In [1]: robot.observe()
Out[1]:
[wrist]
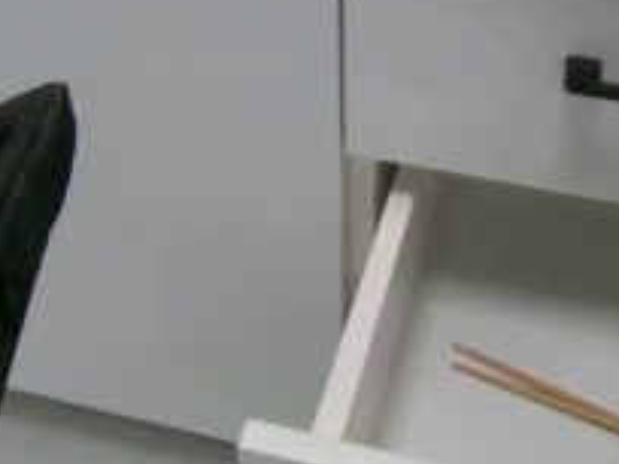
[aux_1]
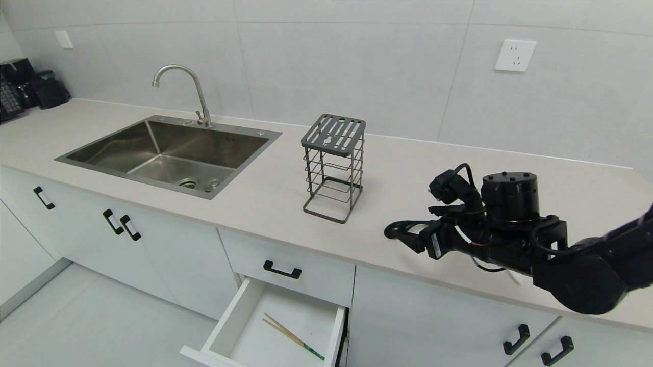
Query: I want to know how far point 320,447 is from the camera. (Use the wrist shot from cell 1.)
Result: about 0.526 m
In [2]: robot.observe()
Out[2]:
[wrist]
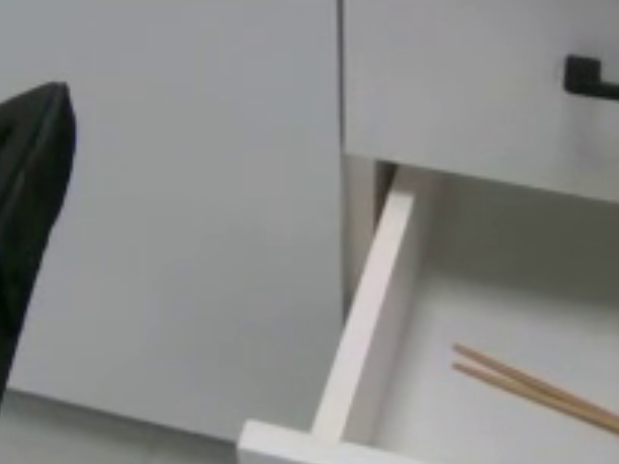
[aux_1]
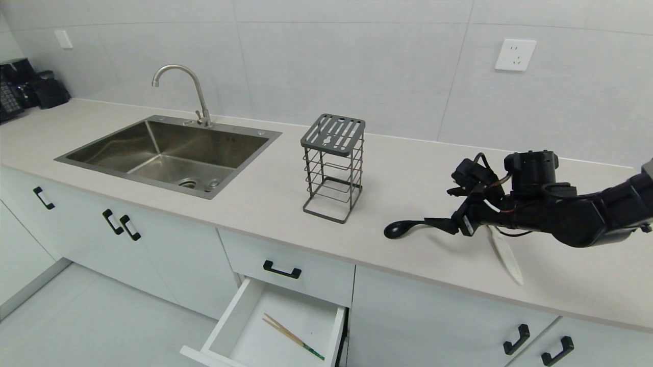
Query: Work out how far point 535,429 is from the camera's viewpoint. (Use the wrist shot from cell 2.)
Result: about 0.719 m
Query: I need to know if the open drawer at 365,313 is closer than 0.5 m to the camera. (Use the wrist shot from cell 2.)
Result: nope
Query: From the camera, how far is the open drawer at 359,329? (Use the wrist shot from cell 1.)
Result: about 0.619 m
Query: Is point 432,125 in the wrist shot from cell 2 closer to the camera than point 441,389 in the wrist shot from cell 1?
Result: yep
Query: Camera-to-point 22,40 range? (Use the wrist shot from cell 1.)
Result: about 0.674 m
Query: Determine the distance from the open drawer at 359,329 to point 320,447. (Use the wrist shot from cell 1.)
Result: about 0.110 m
